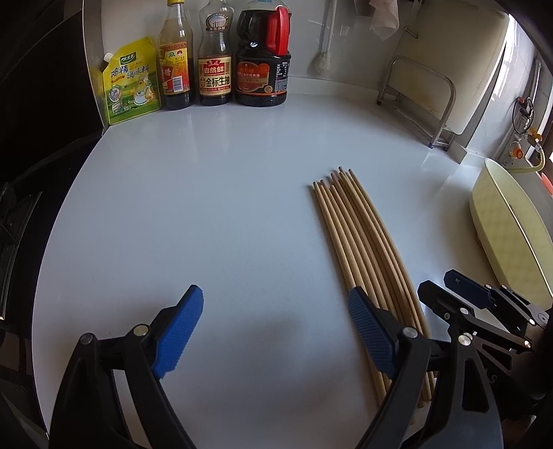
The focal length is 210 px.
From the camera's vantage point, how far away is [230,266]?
158mm

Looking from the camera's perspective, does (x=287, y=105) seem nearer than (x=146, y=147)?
No

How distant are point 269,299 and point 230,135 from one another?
0.751ft

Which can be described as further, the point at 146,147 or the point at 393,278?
the point at 146,147

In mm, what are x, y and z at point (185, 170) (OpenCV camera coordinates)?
(-103, -70, 219)

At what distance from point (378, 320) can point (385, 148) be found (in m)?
0.309

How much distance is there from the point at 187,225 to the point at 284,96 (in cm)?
32.1

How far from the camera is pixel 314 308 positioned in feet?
0.472

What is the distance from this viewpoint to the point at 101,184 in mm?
201

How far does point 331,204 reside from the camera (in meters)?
0.198

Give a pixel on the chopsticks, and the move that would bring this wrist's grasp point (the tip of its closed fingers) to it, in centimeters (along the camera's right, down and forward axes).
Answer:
(363, 249), offset (7.6, -1.9, 4.0)

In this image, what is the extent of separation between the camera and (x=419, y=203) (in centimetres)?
22.5

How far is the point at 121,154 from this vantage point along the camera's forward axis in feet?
0.784

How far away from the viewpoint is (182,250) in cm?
16.2

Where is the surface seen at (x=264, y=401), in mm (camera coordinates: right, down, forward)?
(-7, 108, 103)

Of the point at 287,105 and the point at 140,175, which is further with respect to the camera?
the point at 287,105

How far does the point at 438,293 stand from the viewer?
0.119 m

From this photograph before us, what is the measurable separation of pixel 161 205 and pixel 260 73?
27.4 centimetres
